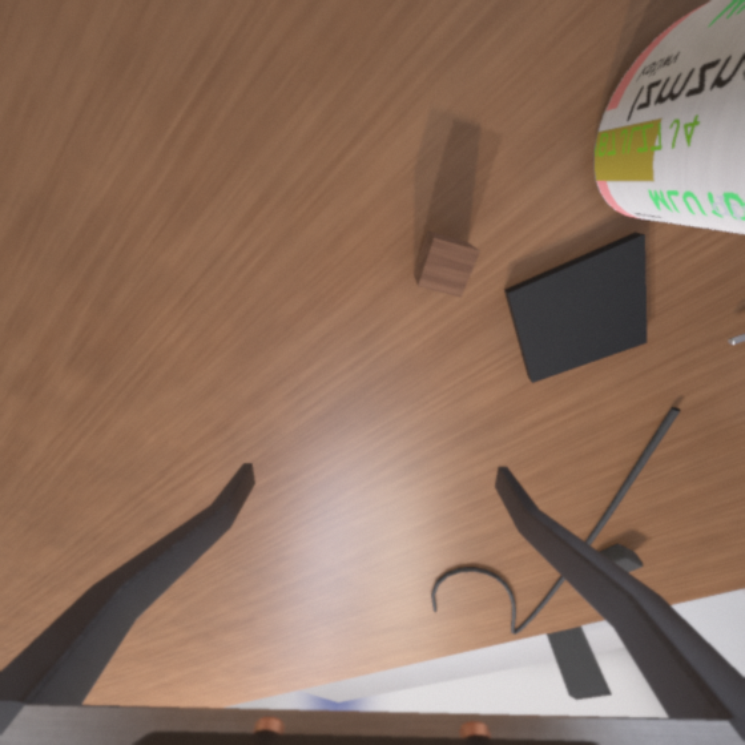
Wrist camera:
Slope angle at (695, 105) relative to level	90 degrees
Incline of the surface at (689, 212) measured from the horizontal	89 degrees
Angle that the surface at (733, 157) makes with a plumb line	0 degrees
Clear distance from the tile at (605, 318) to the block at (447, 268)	3.1cm
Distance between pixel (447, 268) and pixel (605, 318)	10.8cm
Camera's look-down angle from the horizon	57 degrees
